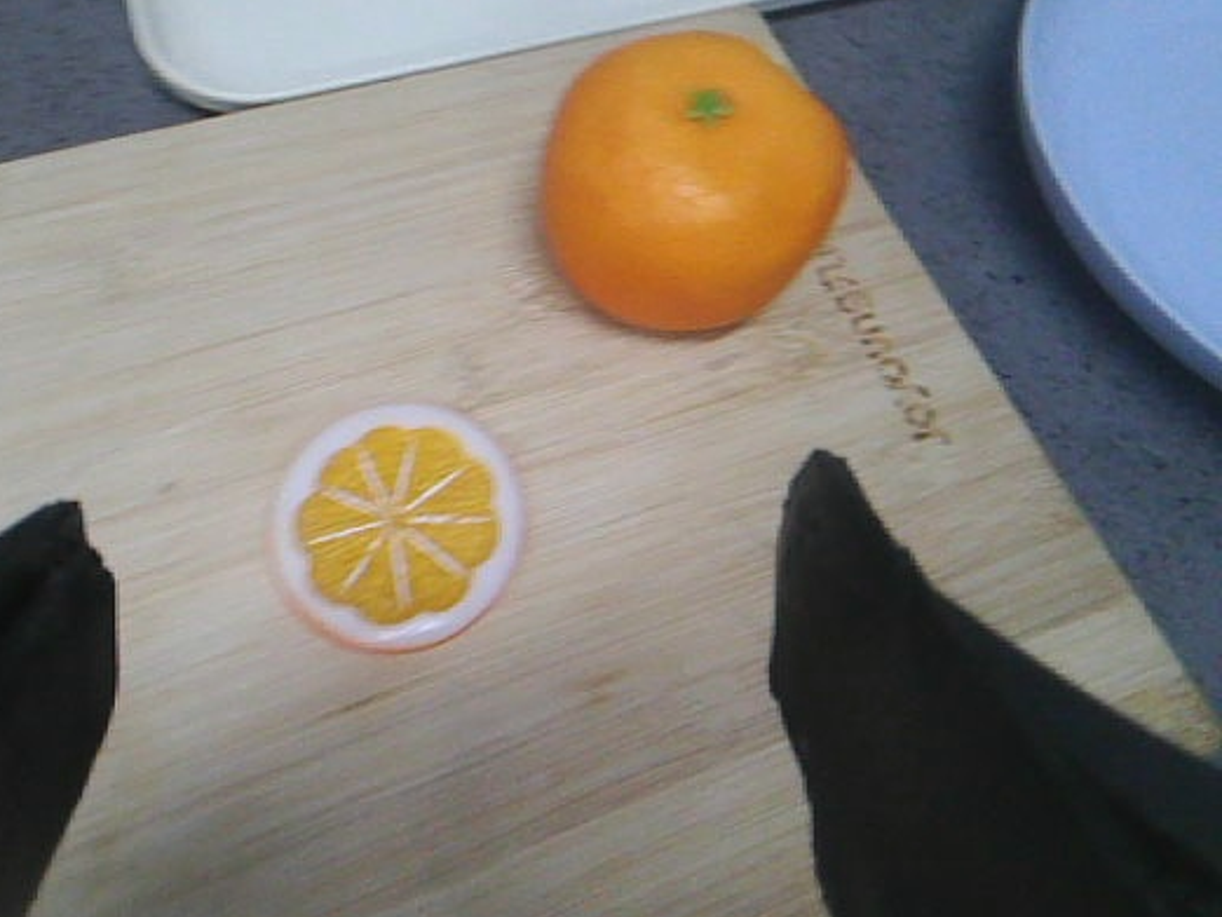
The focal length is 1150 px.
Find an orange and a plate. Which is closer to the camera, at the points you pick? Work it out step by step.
Orange: at (693, 191), depth ≈ 25.7 cm
Plate: at (1119, 38), depth ≈ 37.8 cm
Depths: 25.7 < 37.8
Answer: orange
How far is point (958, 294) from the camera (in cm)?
32.9
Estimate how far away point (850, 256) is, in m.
0.314
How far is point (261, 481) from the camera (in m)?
0.266
